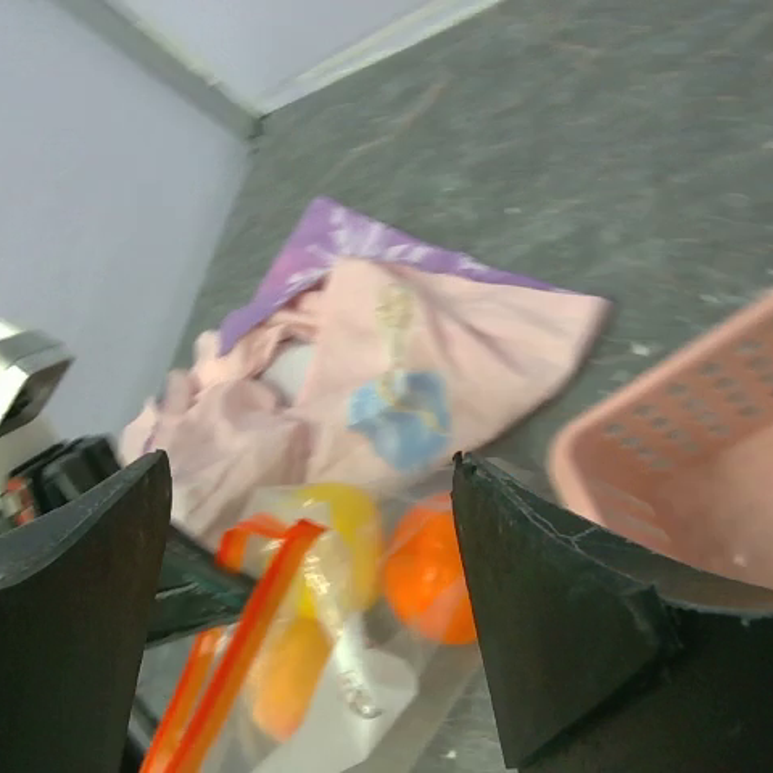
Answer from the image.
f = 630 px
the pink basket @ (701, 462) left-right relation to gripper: right
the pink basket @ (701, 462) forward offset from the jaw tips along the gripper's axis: 7.9 cm
